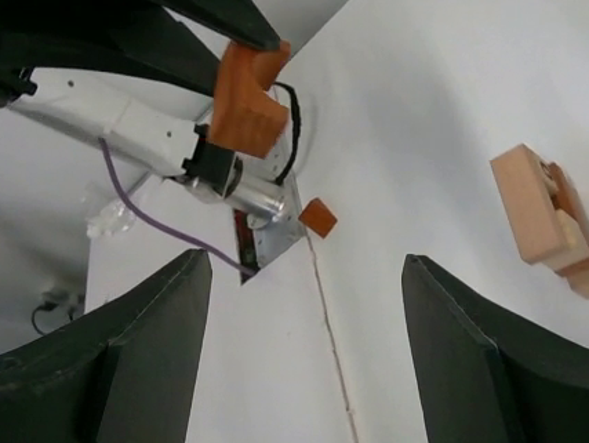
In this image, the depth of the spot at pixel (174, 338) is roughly 4 in.
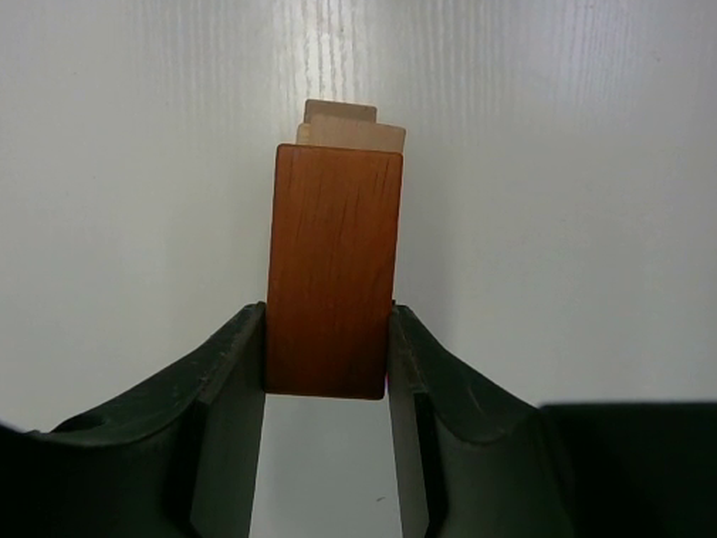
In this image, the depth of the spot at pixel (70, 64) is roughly 10 in.
